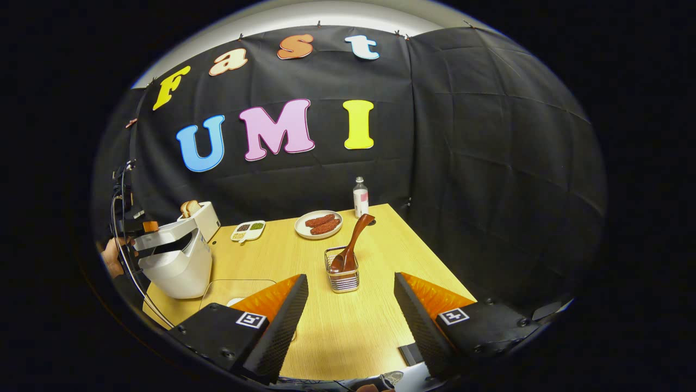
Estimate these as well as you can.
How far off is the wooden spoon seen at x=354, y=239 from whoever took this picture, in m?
About 0.412 meters
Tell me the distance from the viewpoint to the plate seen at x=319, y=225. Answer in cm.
About 70.3 centimeters
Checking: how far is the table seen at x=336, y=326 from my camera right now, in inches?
About 11.0 inches
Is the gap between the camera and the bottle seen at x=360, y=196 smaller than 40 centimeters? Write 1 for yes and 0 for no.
0
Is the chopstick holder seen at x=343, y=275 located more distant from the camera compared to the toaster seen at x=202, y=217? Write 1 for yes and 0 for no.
0
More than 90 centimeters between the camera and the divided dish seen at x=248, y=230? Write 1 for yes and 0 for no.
0
